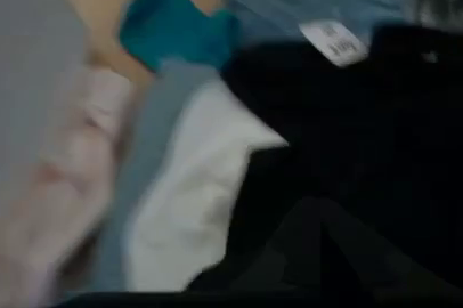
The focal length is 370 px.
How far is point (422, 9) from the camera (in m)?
0.343
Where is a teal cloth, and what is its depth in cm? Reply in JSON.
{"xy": [168, 30], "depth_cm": 34.2}
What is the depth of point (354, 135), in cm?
18.5
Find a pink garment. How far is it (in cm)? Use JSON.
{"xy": [29, 240], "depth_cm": 20.8}
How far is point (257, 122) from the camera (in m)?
0.200
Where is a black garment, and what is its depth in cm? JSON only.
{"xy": [435, 145], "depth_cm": 16.6}
